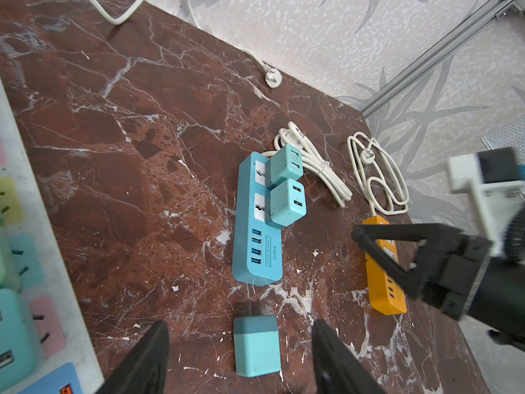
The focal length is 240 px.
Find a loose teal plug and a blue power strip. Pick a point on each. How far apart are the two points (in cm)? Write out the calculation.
Loose teal plug: at (256, 350), depth ≈ 22.2 cm
Blue power strip: at (256, 223), depth ≈ 27.8 cm
Offset in the image plane ≈ 10.5 cm
Depth offset = 27.8 - 22.2 = 5.6 cm
Straight-line distance = √(offset in the image plane² + depth offset²) = √(10.5² + 5.6²) = 11.9 cm
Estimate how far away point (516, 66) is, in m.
0.519
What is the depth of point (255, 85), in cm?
45.9
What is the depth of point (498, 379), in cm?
50.9
